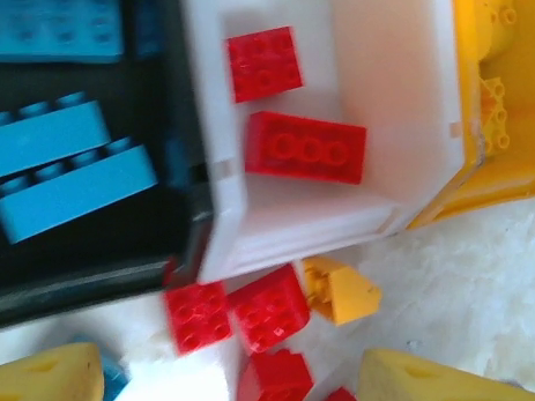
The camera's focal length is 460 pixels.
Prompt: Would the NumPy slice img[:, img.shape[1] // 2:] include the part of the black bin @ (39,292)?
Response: No

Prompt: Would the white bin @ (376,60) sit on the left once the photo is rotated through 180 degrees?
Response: Yes

